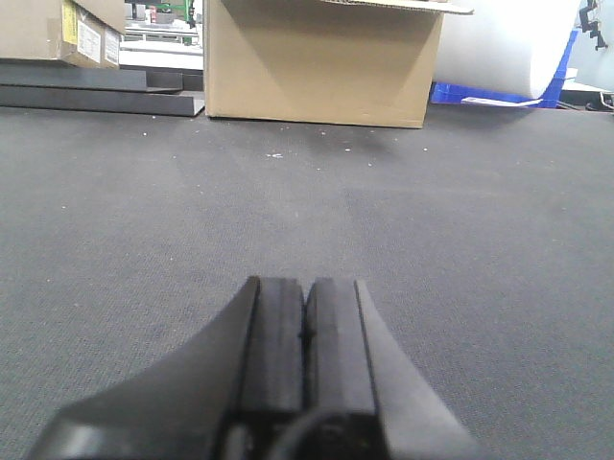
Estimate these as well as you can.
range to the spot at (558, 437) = 264 millimetres
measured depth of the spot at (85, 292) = 356 millimetres
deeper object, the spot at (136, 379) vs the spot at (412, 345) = the spot at (412, 345)
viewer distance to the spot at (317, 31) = 879 millimetres
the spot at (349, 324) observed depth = 94 millimetres
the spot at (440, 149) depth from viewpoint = 839 millimetres
